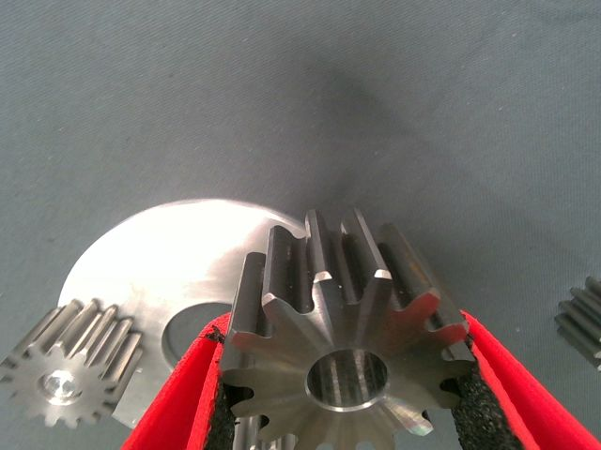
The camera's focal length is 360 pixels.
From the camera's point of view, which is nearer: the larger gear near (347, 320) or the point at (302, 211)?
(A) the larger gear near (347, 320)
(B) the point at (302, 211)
(A) the larger gear near (347, 320)
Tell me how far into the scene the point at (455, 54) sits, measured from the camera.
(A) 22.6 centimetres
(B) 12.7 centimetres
(B) 12.7 centimetres
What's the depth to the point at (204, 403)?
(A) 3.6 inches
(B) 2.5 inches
(B) 2.5 inches
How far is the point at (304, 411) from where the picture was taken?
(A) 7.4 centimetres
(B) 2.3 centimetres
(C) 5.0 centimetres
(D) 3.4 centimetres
(A) 7.4 centimetres
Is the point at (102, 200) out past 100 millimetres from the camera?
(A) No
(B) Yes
(B) Yes
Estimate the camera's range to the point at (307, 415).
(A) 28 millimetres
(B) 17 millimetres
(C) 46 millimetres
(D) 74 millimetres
(D) 74 millimetres
